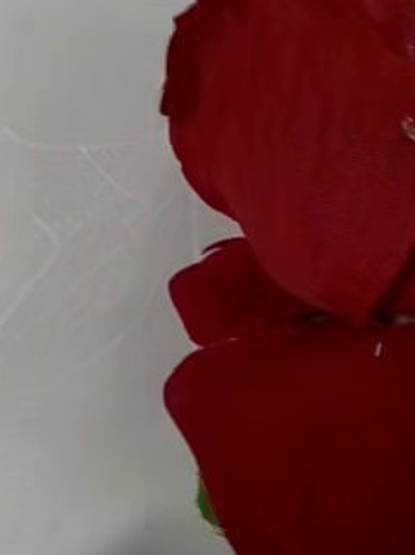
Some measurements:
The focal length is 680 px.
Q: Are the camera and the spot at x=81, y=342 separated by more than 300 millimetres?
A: no
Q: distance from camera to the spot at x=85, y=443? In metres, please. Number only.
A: 0.139
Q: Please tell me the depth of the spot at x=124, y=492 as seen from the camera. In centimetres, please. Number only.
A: 13.8
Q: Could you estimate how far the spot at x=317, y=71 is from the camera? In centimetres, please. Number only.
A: 7.1
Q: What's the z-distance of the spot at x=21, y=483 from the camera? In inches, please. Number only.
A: 5.6
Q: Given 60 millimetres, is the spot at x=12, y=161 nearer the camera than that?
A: no
